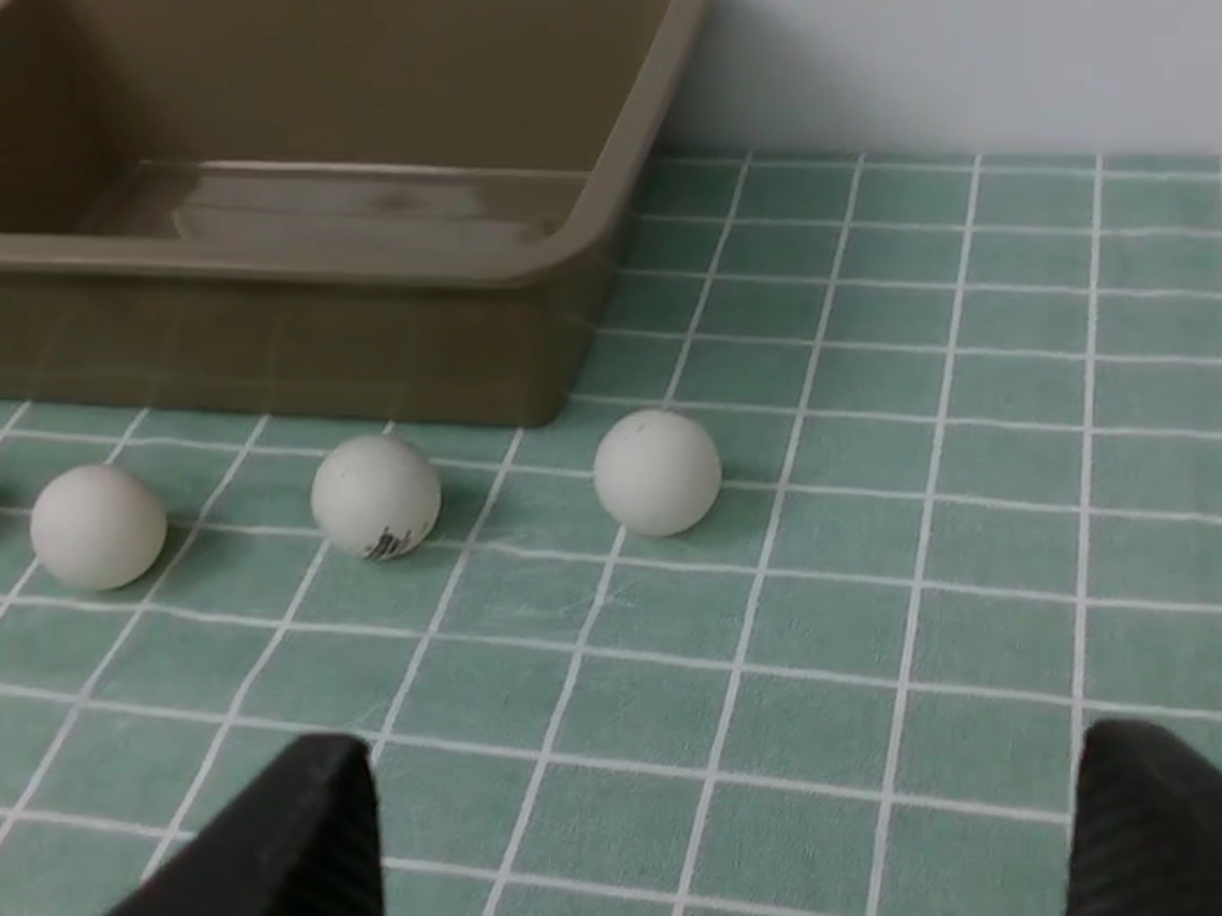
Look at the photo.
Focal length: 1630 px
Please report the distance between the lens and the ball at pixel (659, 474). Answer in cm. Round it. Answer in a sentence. The camera is separated from the ball at pixel (659, 474) by 50 cm.
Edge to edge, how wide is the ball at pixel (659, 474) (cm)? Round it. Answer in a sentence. The ball at pixel (659, 474) measures 4 cm across.
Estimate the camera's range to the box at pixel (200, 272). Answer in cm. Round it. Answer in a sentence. The range from the camera to the box at pixel (200, 272) is 51 cm.
